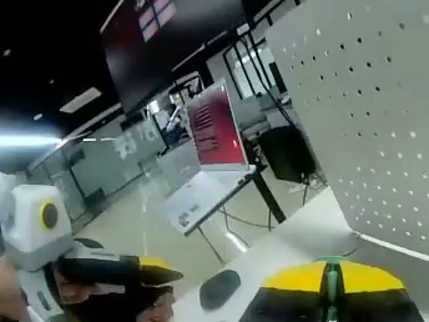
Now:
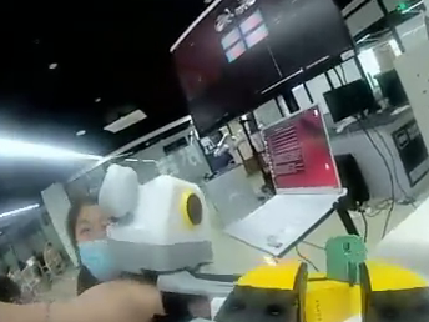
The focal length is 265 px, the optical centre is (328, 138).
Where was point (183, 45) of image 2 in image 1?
[110, 26]
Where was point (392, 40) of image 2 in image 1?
hidden
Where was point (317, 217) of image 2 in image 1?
[223, 195]
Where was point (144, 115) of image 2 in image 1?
[98, 93]
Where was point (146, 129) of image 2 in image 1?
[100, 107]
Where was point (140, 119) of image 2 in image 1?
[94, 97]
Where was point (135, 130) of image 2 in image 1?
[90, 109]
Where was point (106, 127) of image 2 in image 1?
[62, 109]
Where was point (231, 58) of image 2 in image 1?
[146, 37]
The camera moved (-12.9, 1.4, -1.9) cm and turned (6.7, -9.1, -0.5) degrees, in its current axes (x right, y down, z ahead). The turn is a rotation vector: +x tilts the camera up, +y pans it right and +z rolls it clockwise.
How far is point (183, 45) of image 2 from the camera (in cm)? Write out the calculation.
In image 1: (110, 26)
Lens distortion: too large to triangulate
Estimated depth ≈ 75.7 cm
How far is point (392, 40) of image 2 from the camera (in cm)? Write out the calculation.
In image 1: hidden, so can't triangulate
Estimated depth ≈ 403.9 cm
